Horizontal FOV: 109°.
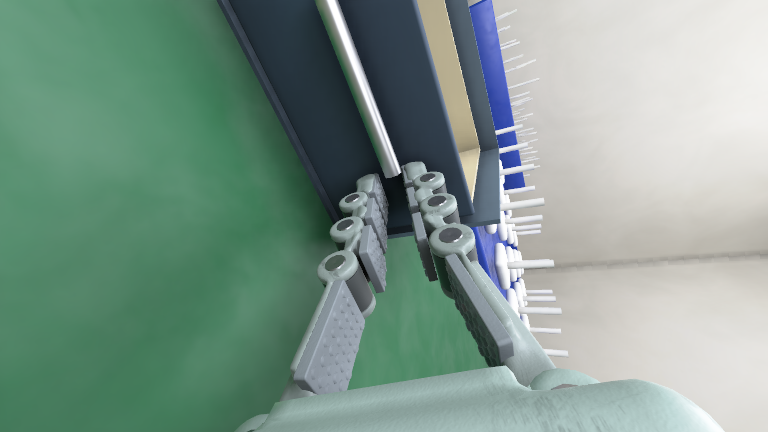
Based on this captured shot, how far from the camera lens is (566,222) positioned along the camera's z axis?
1.838 metres

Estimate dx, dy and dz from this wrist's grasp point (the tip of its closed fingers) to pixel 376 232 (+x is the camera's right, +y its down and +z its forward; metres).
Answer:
(-0.009, 0.016, -0.025)

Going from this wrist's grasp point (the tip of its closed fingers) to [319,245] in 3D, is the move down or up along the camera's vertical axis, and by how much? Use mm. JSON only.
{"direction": "down", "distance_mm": 28}

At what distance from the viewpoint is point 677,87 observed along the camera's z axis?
133.3 cm

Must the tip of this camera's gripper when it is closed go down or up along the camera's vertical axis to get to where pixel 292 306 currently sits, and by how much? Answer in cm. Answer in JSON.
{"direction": "down", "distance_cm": 5.9}

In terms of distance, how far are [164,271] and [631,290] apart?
2.260m

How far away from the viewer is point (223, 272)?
12.6 centimetres

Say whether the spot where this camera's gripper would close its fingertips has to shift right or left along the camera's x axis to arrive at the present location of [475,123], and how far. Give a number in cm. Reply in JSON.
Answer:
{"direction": "right", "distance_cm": 7.7}

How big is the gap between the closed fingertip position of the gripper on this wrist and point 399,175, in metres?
0.024

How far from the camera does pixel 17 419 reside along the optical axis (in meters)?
0.072

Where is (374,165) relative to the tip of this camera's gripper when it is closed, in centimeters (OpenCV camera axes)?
(-1.2, -2.2, 1.9)

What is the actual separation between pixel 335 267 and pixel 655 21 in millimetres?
1907

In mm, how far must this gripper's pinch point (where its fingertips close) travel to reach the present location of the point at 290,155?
75

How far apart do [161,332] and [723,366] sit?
2023 mm

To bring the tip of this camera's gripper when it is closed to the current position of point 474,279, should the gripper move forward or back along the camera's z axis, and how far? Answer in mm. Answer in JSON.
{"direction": "back", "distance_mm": 75}

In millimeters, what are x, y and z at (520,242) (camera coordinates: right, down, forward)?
(991, 192, 2021)

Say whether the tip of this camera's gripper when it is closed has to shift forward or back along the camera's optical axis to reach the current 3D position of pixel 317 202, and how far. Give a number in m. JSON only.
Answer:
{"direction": "forward", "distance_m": 0.040}

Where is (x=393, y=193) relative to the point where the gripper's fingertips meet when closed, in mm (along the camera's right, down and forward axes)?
(0, -6, 25)

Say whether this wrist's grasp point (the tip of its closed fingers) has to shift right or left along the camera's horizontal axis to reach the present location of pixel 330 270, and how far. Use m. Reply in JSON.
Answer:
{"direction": "left", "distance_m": 0.024}

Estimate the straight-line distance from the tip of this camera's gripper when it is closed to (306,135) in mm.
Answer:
73
